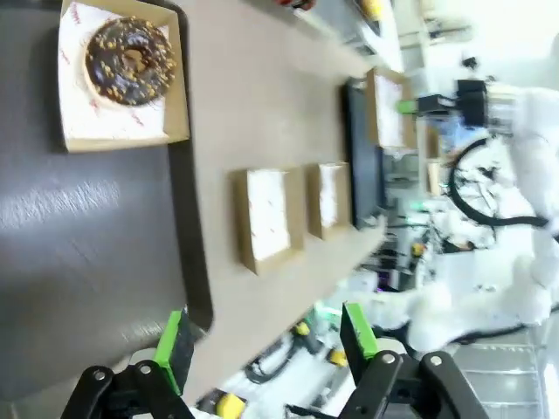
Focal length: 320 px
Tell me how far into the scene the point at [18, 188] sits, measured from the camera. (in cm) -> About 19.9 centimetres.
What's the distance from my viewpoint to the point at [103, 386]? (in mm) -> About 84 millimetres.
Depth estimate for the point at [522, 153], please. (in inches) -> About 16.7 inches.
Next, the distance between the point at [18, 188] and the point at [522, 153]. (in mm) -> About 685 millimetres.
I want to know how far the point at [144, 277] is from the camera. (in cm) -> About 30.9 centimetres.
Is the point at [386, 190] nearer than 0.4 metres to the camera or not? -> No.
